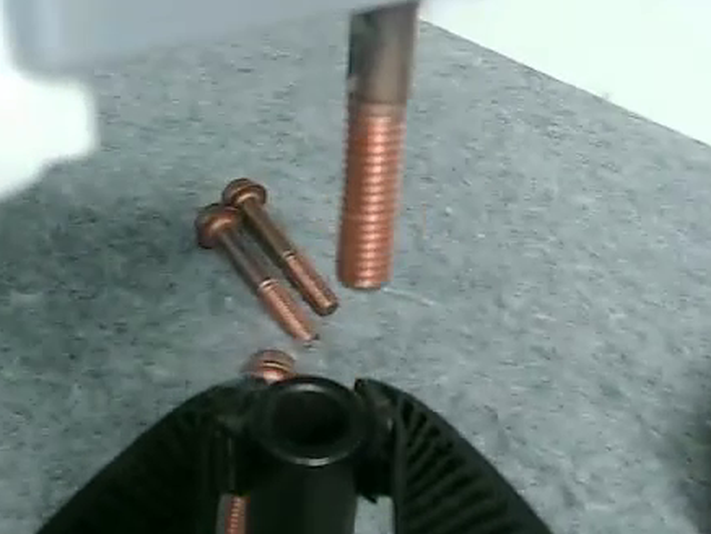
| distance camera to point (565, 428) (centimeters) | 25.6 |
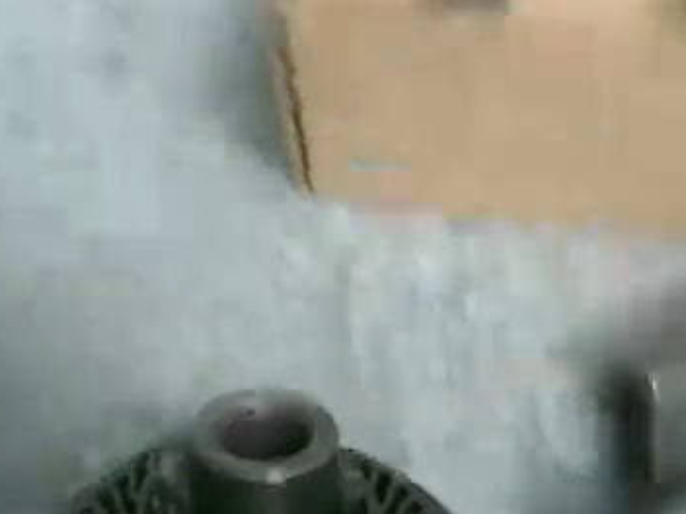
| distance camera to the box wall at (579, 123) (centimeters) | 15.1 |
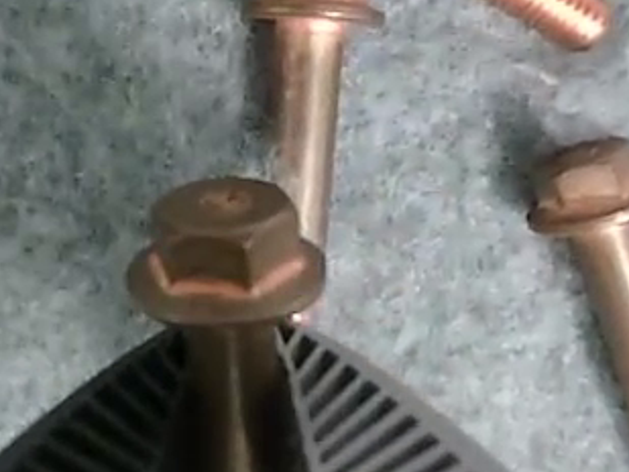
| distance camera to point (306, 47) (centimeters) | 12.8 |
